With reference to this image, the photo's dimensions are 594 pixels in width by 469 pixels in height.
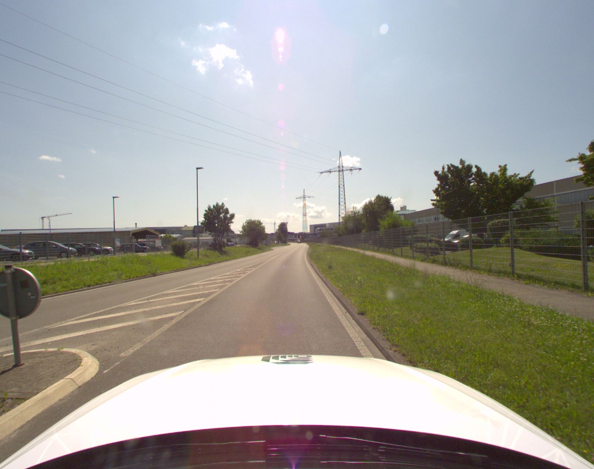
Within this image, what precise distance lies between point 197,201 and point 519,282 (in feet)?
78.0

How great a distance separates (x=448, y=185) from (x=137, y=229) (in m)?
56.1

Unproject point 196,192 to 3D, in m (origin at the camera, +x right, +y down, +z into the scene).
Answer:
(-8.98, -3.69, 26.92)

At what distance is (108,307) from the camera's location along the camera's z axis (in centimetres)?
746

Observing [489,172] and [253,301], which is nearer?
[253,301]

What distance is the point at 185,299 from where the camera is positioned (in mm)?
8359

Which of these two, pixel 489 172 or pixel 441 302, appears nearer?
pixel 441 302

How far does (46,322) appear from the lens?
5995 millimetres

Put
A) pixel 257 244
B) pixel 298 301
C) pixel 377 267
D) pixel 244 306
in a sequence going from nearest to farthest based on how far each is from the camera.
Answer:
pixel 244 306 → pixel 298 301 → pixel 377 267 → pixel 257 244

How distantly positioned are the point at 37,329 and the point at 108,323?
1174 millimetres

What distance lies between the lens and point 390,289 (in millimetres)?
8229

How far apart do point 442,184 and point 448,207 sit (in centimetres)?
257

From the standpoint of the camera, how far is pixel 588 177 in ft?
60.9

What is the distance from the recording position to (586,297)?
7.01m

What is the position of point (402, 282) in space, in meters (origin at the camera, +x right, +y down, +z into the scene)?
(3.01, 1.36, 9.04)

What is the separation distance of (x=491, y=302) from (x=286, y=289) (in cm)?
547

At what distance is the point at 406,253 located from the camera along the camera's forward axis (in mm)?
21082

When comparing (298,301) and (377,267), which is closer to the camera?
(298,301)

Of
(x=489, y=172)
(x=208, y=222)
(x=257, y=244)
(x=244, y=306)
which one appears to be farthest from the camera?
(x=257, y=244)

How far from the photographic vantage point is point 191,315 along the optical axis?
21.0 feet

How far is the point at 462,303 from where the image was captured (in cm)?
628

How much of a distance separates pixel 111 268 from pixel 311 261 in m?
12.1

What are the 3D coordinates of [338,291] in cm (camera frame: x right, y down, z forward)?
(110, 156, 854)
